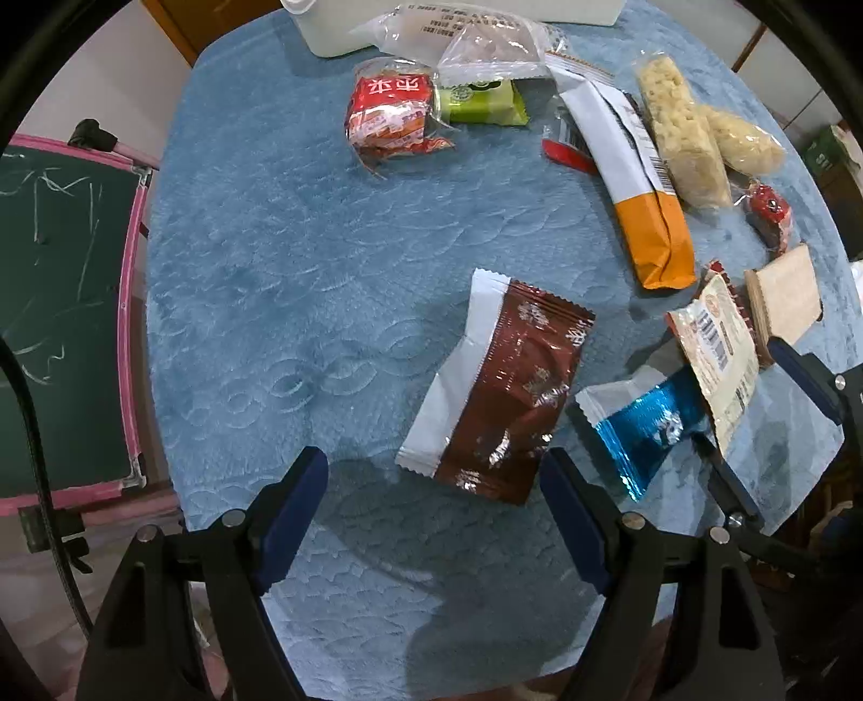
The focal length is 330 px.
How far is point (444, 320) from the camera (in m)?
0.125
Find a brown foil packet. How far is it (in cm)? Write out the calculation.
Pixel: (480, 432)
Opposite edges: (458, 486), (537, 288)
Span in the image = √((537 − 458)² + (486 − 288)²) = 213 px
Physical span ≈ 7.6 cm
Depth = focal length × physical span ÷ span in the image = 330 × 7.6 ÷ 213 = 11.8 cm
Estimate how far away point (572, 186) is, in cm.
12.9
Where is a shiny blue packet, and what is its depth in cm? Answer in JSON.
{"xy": [642, 414], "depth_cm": 10.2}
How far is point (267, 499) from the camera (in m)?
0.074
